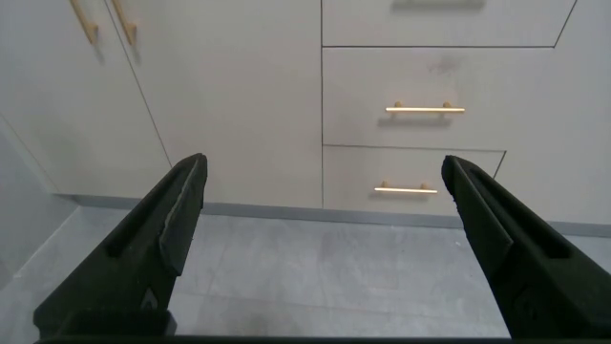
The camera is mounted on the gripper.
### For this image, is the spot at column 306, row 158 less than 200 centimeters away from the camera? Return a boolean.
true

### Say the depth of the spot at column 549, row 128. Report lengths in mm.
around 692 millimeters

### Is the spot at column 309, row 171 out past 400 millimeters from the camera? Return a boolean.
true

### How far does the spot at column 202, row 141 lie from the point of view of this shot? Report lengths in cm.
around 79.6 centimeters

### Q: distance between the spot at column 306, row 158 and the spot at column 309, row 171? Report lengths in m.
around 0.047 meters

